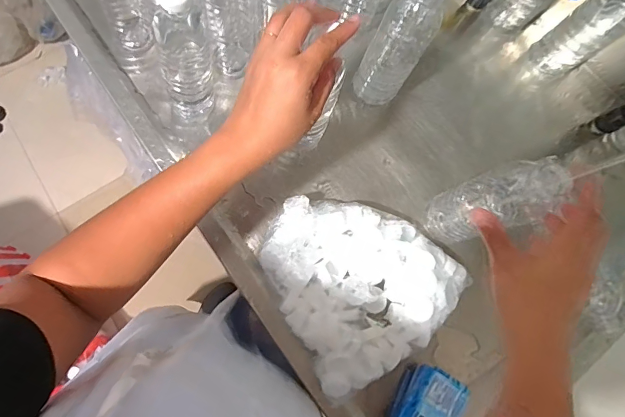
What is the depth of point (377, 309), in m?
0.456
